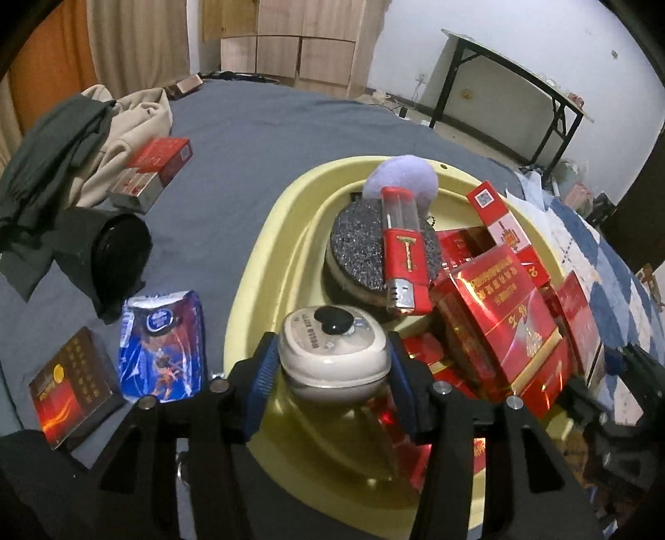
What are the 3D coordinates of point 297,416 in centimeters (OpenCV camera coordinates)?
(-1.6, 7.2, 11.5)

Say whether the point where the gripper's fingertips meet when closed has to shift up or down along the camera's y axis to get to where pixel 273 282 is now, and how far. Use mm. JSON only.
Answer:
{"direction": "up", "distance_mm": 30}

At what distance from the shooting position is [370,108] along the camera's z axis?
12.82 inches

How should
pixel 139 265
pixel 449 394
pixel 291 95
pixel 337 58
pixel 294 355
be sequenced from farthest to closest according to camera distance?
pixel 337 58 → pixel 291 95 → pixel 139 265 → pixel 294 355 → pixel 449 394

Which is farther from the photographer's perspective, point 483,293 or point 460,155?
point 460,155

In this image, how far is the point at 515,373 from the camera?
3.45 inches

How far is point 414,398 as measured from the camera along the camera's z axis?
72 millimetres

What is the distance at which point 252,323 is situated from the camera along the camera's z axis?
12.3 centimetres

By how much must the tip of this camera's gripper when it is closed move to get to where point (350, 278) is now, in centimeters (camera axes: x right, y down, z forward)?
(1.2, -3.3, 0.2)

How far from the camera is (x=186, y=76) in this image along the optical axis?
1.004 ft

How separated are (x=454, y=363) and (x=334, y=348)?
73 mm

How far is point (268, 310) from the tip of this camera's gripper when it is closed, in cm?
3.6

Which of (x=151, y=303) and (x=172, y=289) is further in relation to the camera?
(x=172, y=289)

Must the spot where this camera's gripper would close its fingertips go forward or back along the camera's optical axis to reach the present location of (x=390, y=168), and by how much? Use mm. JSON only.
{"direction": "forward", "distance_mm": 35}

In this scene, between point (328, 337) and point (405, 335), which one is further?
point (405, 335)

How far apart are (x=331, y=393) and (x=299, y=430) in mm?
37

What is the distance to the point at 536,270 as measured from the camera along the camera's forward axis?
0.424ft

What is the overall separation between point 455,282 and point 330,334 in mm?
62

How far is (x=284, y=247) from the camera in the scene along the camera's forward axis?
0.503 ft

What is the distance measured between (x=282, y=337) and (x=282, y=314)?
34 mm

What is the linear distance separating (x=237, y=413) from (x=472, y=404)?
7.6 cm

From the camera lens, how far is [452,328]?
11.4 centimetres

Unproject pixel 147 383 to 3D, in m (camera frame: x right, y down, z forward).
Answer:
(-0.107, 0.065, 0.114)

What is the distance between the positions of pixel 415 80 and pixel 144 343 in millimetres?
2200

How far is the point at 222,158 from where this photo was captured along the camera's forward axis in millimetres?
231

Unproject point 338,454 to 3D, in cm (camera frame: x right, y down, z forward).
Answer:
(0.5, 9.0, 10.5)

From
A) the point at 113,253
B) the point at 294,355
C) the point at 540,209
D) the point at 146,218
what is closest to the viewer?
the point at 294,355
